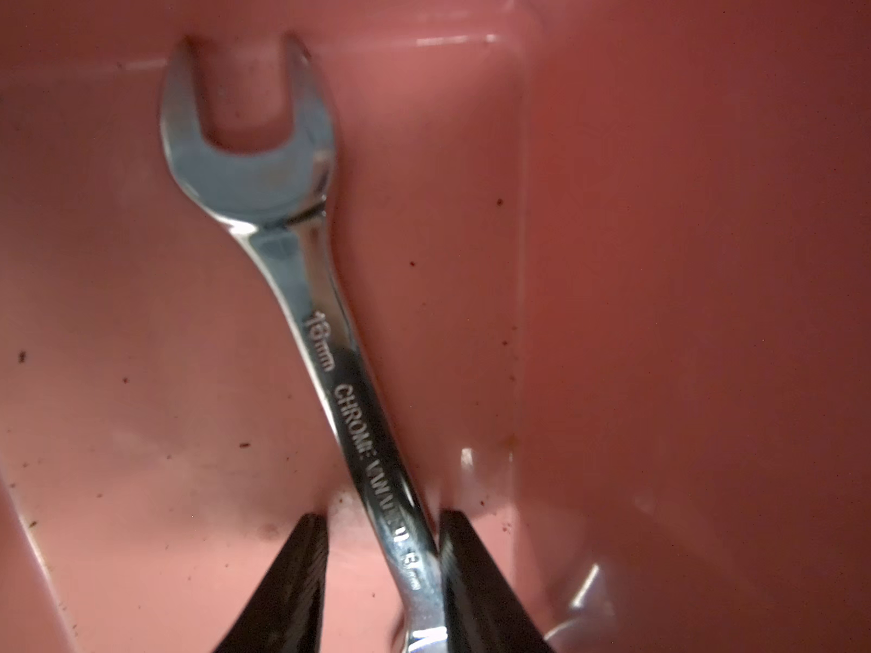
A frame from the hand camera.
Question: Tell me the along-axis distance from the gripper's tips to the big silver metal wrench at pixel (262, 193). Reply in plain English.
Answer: 10 mm forward.

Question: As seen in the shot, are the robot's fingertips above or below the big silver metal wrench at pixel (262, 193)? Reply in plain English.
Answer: In the shot, the robot's fingertips are below the big silver metal wrench at pixel (262, 193).

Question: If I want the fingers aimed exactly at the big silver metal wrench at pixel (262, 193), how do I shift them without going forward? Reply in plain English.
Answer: Just 23 mm to the left and 77 mm up.

